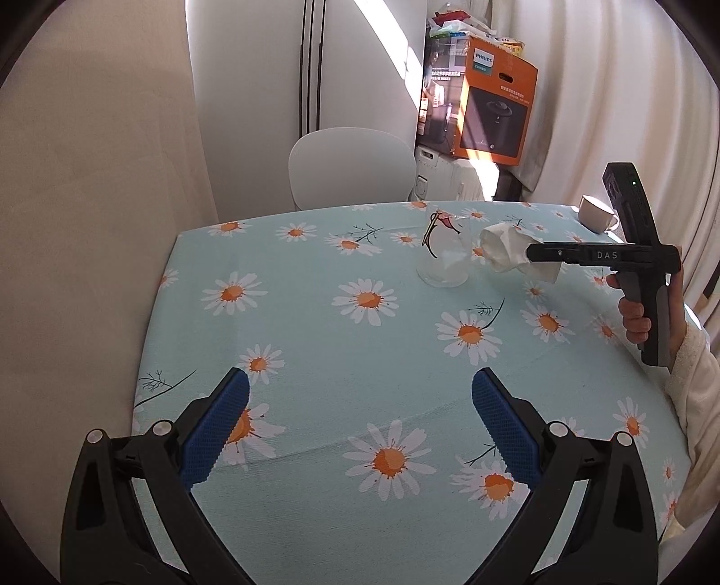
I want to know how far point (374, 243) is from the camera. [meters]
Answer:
Approximately 0.340 m
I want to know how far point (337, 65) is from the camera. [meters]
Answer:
Approximately 0.796 m
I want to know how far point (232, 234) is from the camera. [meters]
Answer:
Approximately 0.344 m
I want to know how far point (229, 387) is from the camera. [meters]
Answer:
Approximately 0.091 m
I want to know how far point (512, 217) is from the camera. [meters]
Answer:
Approximately 0.463 m
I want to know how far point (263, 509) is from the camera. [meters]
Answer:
Approximately 0.117 m
